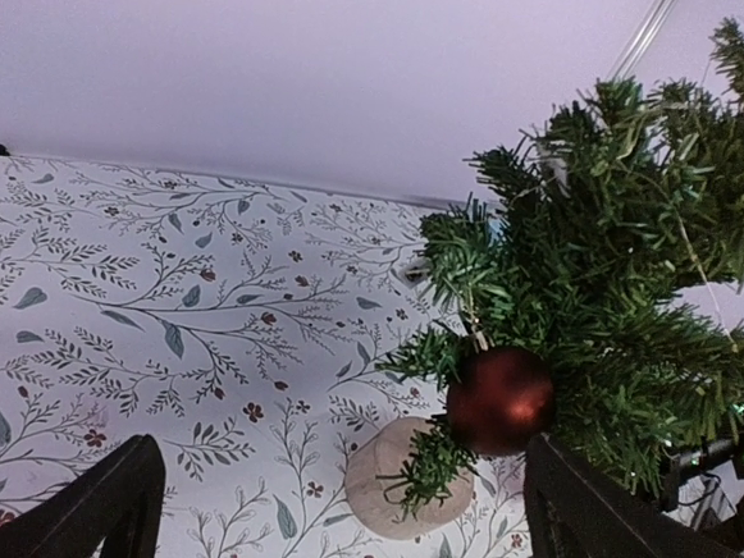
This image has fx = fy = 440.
As the wrist camera sees it, which direction, right or left, brings the gripper toward contact with the tree?
A. right B. left
A

From the camera's view, which way should the tree be slid if it is meant to get closer to the dark red ball sideways: left or right?
A. left B. right
A

If this photo were printed on thin paper and viewed through the back against a light, would the stump appear to the left or right of the dark red ball?
A. right B. left
A

Stretching a string straight from the camera to each, which of the stump or the dark red ball needs more string?
A. the stump B. the dark red ball
A

